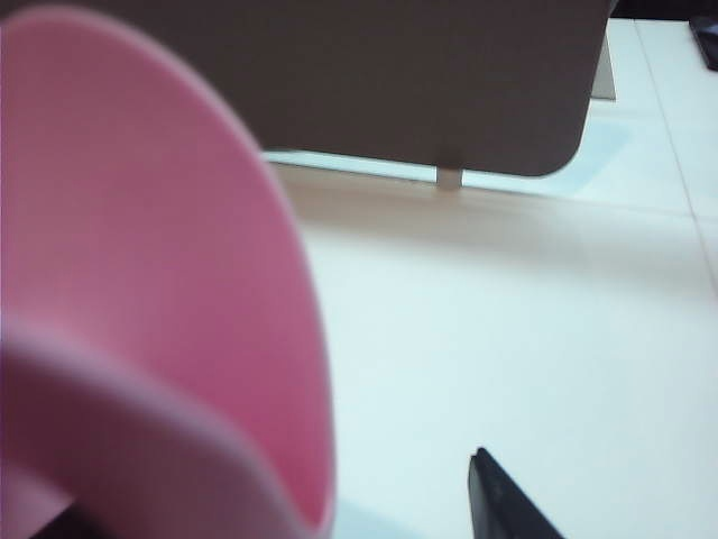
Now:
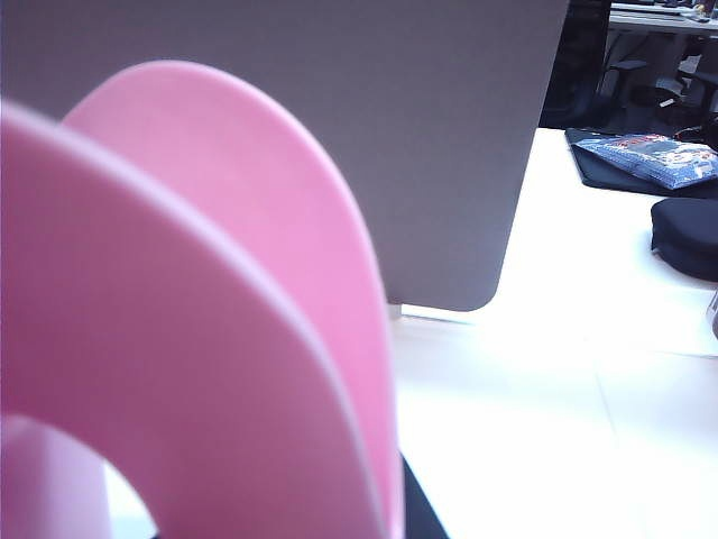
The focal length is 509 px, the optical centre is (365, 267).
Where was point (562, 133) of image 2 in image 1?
[685, 24]
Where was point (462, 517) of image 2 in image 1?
[508, 378]
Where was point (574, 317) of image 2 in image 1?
[684, 192]
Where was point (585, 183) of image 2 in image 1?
[710, 68]
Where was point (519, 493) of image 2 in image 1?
[587, 361]
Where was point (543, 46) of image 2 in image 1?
out of view
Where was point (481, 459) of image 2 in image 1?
[541, 325]
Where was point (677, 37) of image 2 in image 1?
out of view
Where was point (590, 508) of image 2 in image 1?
[683, 383]
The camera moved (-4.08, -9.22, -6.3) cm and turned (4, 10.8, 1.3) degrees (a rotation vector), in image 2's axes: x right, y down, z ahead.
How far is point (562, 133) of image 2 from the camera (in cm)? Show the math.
In image 1: (685, 24)
Lens distortion: small
With the camera's turn undone = (685, 24) rotated by (-4, -10.8, -1.3) degrees = (553, 80)
Parallax in y = 80 - 133 = -53 px
Pixels from centre = 80 - 267 = -187 px
Depth = (focal length * move down - pixels from centre * move ahead) / parallax = (509 * (-9.22) - (-187) * (-6.3)) / (-53) = (-4692.98 - 1178.1) / (-53) = -5871.08 / (-53) = 110.8 cm
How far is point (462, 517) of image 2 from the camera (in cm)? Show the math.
In image 1: (508, 378)
Lens distortion: small
With the camera's turn undone = (508, 378) rotated by (-4, -10.8, -1.3) degrees = (413, 409)
Parallax in y = 409 - 517 = -108 px
Pixels from centre = 409 - 267 = 142 px
Depth = (focal length * move down - pixels from centre * move ahead) / parallax = (509 * (-9.22) - 142 * (-6.3)) / (-108) = (-4692.98 - (-894.6)) / (-108) = -3798.38 / (-108) = 35.2 cm
